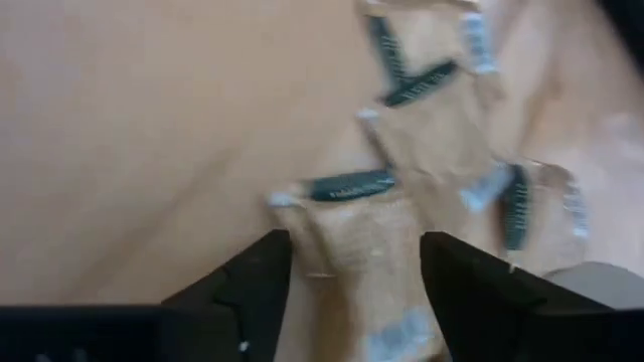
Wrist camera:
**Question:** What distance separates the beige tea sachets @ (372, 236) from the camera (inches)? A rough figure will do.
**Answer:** 4 inches.

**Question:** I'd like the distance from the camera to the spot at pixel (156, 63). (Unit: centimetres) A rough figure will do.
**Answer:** Looks like 8 centimetres.

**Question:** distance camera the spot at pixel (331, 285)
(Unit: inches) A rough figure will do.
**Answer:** 4 inches or so.

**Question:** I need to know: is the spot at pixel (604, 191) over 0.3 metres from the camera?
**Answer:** no

